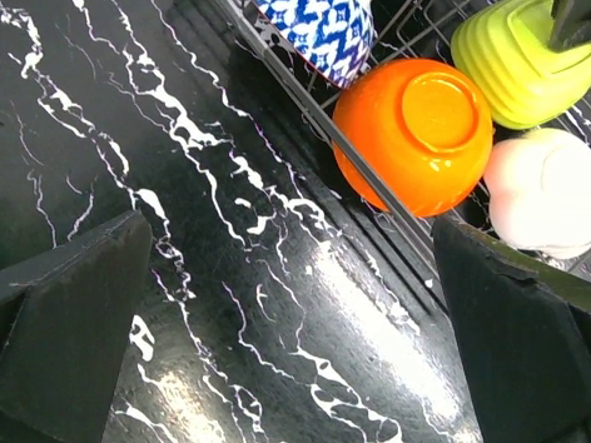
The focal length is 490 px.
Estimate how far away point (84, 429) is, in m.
0.106
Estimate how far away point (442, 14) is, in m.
0.418
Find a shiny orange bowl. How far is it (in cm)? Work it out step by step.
Pixel: (418, 135)
Edge pixels: (374, 69), (474, 186)
Size in pixels = √((474 − 374)² + (186 − 69)²) = 154 px
Real size ≈ 10.4 cm
Depth = focal length × real size ÷ size in pixels = 490 × 10.4 ÷ 154 = 33.1 cm
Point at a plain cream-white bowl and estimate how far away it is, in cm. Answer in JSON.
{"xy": [549, 192], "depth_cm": 32.5}
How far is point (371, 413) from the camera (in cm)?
33.4
